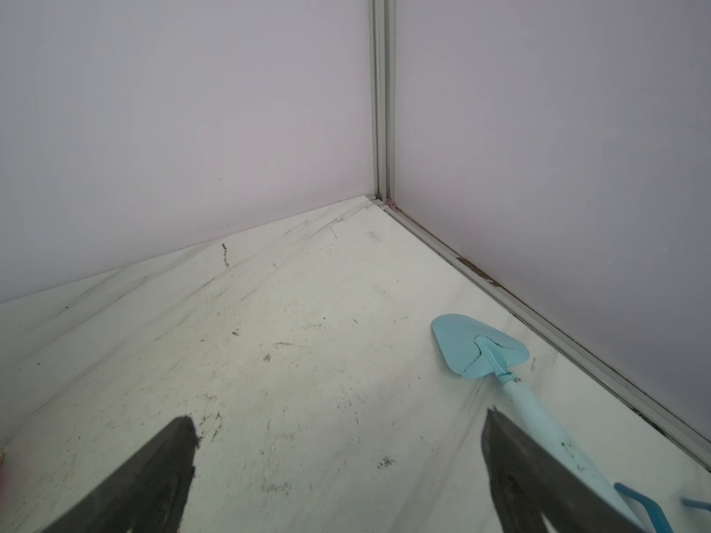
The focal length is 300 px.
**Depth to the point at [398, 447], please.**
roughly 0.239m

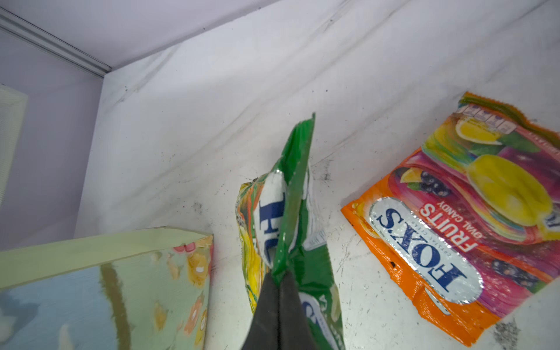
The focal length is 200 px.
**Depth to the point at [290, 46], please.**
roughly 0.288m

